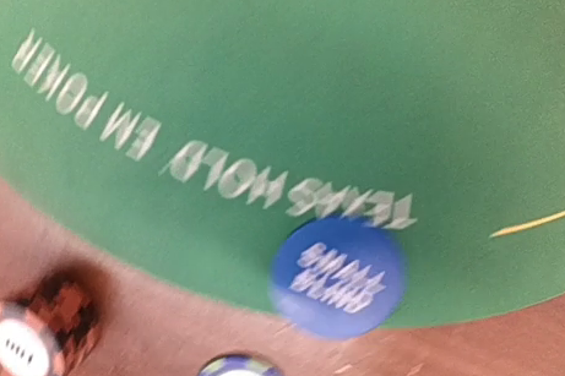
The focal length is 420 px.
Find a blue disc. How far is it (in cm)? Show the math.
Position in the image: (337, 278)
Opposite edges: (272, 278), (403, 278)
Span in pixels = 403 - 272 = 131 px
Real span ≈ 4.8 cm
Depth = focal length * real span / span in pixels = 420 * 4.8 / 131 = 15.4 cm
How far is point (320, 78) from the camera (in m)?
0.132
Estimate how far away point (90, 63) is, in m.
0.130
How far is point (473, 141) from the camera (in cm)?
13.7
